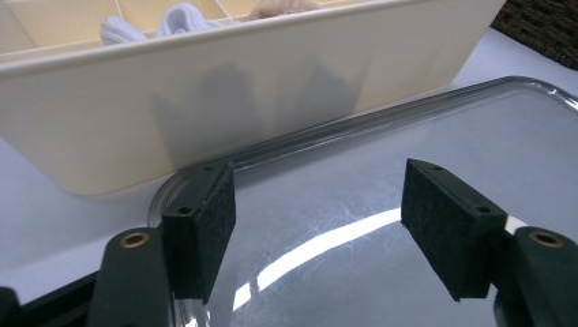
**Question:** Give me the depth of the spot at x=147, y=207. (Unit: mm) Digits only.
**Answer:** 145

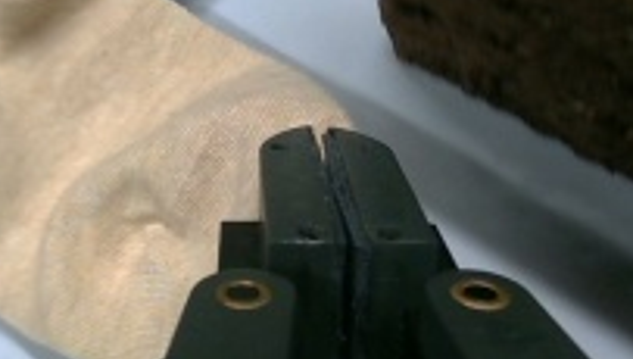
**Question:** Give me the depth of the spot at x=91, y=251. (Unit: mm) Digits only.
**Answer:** 115

